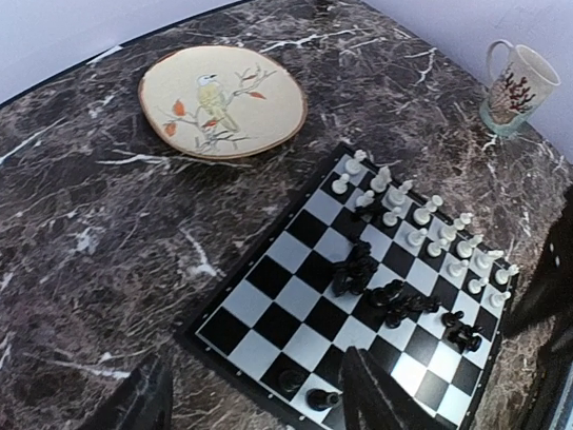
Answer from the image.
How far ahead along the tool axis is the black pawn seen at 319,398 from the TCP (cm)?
About 9.5 cm.

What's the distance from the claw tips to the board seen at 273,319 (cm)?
About 20.8 cm.

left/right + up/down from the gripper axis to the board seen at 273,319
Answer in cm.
Right: 1.7 cm / down: 13.9 cm.

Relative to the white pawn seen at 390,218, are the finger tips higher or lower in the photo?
Lower.

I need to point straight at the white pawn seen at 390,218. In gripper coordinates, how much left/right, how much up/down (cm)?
Right: 14.3 cm / down: 9.6 cm.

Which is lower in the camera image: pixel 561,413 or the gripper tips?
Pixel 561,413.

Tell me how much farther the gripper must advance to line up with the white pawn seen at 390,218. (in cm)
About 24.9 cm.

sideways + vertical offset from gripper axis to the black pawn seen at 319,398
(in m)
Right: 0.054 m / down: 0.176 m.

